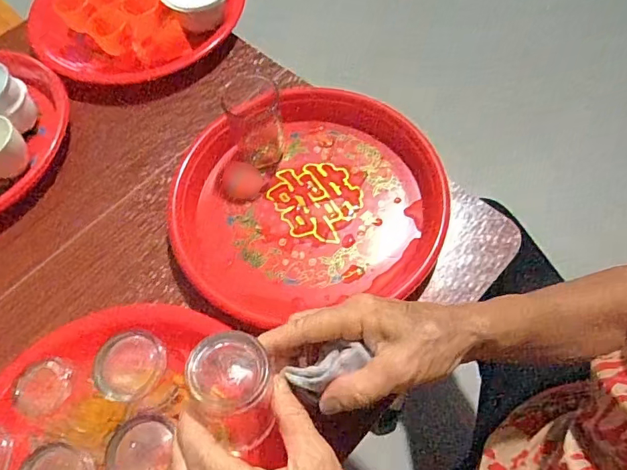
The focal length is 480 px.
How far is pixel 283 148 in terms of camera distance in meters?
0.500

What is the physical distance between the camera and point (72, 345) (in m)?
0.394

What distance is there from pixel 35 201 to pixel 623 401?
20.80 inches

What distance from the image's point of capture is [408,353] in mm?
288

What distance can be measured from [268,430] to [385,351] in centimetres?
10.4

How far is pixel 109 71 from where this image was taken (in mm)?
548

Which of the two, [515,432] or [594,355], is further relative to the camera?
[515,432]

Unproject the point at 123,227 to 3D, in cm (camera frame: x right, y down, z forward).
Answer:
(-18.9, -0.8, 47.7)

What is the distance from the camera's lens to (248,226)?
463 mm

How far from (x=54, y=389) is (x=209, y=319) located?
12.2 cm

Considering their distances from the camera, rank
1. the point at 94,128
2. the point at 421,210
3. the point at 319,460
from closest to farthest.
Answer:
1. the point at 319,460
2. the point at 421,210
3. the point at 94,128

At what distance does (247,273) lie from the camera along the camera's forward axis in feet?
1.433

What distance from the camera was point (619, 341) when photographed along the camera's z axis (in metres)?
0.357

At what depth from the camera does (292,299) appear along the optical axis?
1.393ft

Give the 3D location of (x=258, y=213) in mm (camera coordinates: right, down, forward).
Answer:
(-54, -21, 469)

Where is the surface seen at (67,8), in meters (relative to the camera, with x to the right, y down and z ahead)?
(-0.272, -0.250, 0.528)

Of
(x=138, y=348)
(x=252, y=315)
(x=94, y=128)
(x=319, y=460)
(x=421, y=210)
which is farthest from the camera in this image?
(x=94, y=128)

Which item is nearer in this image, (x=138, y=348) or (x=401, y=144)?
(x=138, y=348)

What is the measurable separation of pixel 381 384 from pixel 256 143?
11.78 inches

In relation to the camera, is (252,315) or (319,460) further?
(252,315)

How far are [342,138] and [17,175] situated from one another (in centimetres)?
34.4

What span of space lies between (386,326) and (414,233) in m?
0.174

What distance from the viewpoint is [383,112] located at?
49.2cm
